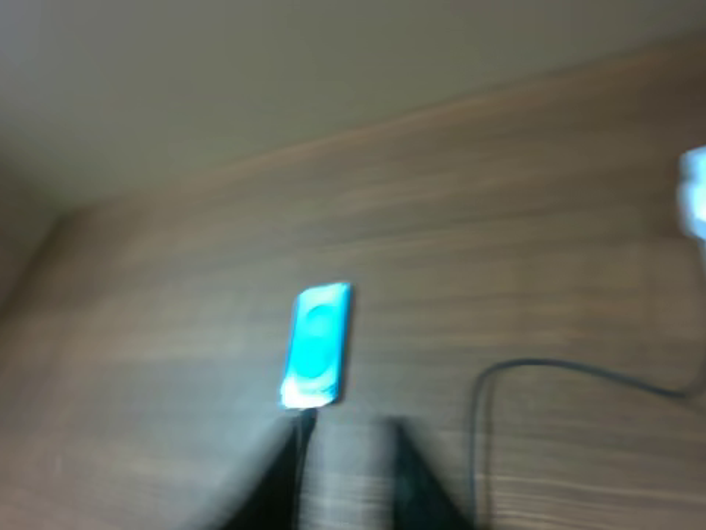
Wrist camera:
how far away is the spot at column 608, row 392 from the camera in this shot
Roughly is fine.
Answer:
The depth of the spot at column 608, row 392 is 15 inches.
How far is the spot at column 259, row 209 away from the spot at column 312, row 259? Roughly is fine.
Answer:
The actual distance between the spot at column 259, row 209 and the spot at column 312, row 259 is close to 7 inches.
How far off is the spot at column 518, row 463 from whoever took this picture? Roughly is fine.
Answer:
The spot at column 518, row 463 is at a depth of 15 inches.
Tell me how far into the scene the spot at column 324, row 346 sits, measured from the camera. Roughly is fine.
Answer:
The spot at column 324, row 346 has a depth from the camera of 21 inches.
